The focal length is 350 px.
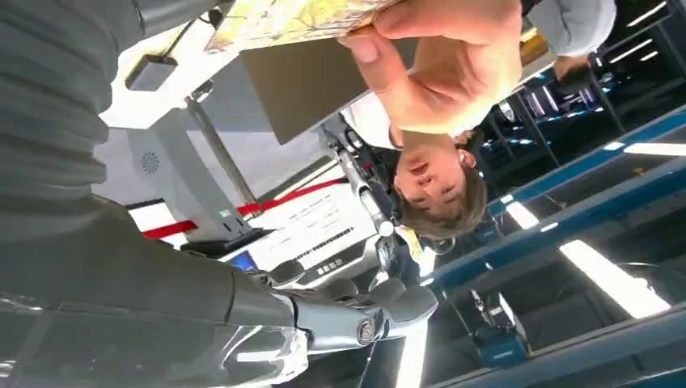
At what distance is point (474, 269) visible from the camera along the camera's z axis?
3.96 metres

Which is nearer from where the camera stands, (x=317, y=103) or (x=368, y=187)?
(x=317, y=103)

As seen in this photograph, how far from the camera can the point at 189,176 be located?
1.49 m

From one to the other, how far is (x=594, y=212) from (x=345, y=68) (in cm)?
392.6

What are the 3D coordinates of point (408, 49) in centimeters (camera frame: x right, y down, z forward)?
(5.7, -13.0, 30.8)

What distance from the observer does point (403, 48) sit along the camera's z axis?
1.013 ft

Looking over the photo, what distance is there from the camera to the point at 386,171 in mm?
2143

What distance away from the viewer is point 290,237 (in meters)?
7.12

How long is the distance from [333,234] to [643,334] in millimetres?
5127

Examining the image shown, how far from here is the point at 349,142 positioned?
215.3 cm

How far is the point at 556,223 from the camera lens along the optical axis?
11.573 feet

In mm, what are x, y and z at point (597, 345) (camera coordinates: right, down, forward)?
(1379, 811, 1883)

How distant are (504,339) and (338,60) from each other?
6.969 feet

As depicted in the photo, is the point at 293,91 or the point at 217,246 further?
the point at 217,246

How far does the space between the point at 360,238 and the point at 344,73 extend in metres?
6.22

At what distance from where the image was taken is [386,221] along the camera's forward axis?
2110mm

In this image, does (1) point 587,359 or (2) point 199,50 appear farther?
(1) point 587,359

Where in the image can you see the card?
(298, 16)
